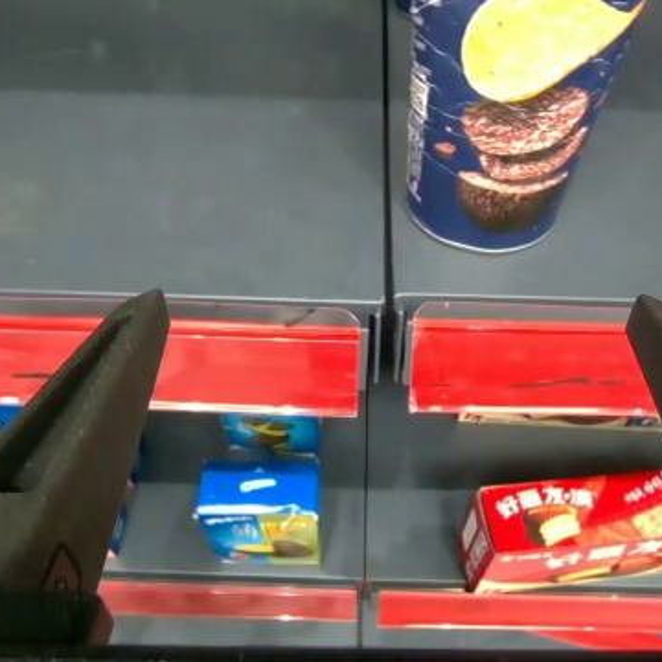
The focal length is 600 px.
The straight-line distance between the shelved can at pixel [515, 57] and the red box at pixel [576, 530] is 0.411 meters.
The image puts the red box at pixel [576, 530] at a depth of 0.494 meters.
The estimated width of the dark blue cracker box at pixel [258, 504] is 0.095 meters.
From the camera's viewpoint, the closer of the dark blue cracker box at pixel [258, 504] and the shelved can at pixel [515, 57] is the shelved can.
